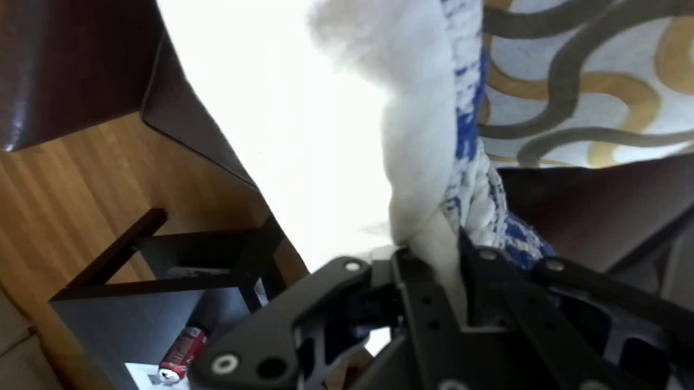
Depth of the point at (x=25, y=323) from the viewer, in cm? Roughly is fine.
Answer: 203 cm
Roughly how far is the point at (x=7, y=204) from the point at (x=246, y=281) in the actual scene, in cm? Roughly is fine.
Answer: 135 cm
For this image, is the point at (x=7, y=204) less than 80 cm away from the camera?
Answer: no
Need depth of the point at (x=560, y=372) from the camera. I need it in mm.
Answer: 72 mm
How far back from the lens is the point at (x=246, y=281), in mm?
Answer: 920 mm
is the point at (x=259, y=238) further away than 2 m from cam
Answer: no
